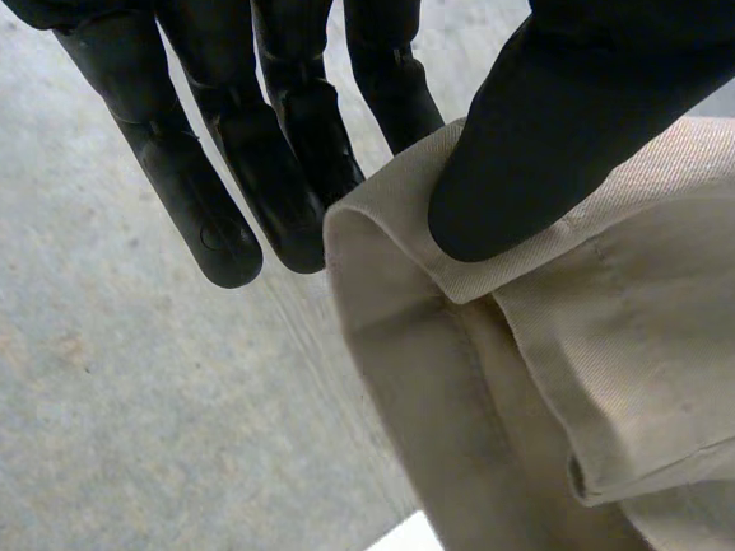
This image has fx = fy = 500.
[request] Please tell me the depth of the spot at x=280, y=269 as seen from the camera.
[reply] 66.9 cm
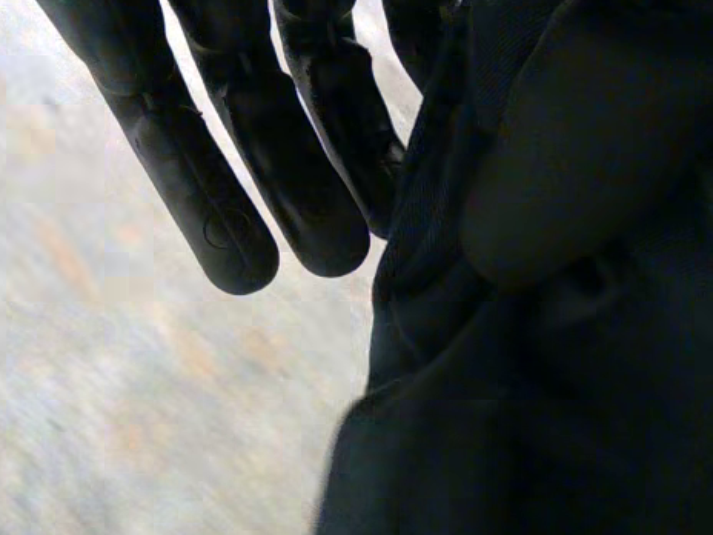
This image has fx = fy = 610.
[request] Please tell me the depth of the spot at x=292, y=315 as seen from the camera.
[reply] 60.2 cm
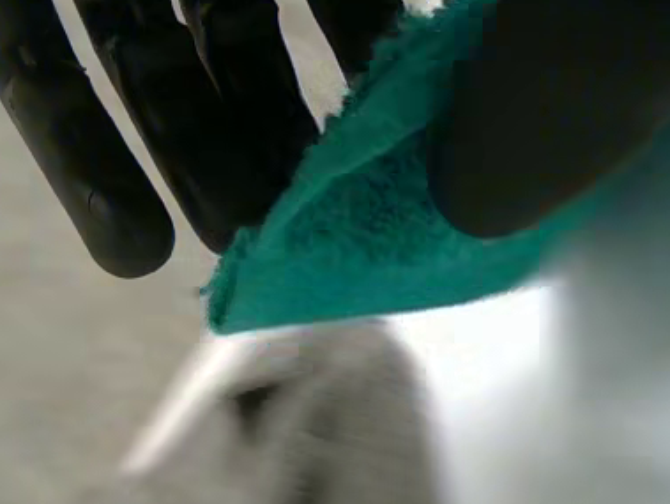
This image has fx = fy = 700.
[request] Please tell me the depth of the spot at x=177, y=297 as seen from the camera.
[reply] 59.9 cm
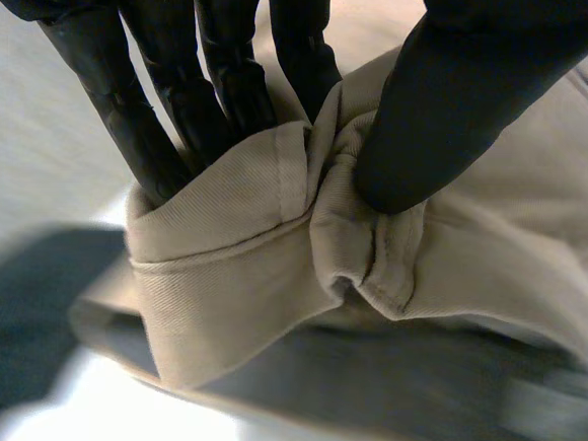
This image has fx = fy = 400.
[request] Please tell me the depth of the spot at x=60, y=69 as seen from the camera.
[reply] 61.8 cm
